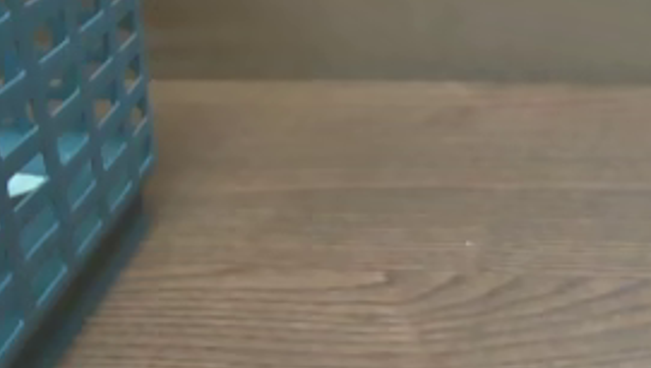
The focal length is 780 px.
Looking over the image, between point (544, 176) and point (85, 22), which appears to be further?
point (544, 176)

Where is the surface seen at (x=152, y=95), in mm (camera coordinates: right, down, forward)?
(-132, -70, 652)

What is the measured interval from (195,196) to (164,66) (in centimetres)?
22.4

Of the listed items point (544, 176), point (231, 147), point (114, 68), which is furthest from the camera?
point (231, 147)

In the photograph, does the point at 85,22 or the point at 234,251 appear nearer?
the point at 85,22

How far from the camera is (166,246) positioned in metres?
0.455

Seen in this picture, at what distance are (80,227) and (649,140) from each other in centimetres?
34.9

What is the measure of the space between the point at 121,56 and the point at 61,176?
0.091 meters

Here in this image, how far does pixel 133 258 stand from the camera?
44.9 centimetres

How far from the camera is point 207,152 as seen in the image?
1.812 feet

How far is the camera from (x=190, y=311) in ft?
1.318

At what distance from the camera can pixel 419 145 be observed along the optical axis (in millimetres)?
529

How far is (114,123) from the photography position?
0.420 m

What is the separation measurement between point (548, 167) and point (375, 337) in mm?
185

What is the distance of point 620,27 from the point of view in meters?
0.570

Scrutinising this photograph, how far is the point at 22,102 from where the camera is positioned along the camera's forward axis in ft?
1.075

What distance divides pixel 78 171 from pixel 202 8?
314mm

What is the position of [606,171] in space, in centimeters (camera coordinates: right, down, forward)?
(17.6, -0.8, 46.8)

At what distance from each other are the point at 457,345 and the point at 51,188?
0.187 m

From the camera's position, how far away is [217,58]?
26.61 inches

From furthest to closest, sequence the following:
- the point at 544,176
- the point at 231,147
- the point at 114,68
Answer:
the point at 231,147
the point at 544,176
the point at 114,68

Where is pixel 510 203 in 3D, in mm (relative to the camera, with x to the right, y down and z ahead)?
(110, 11, 451)

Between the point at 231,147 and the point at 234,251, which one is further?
the point at 231,147
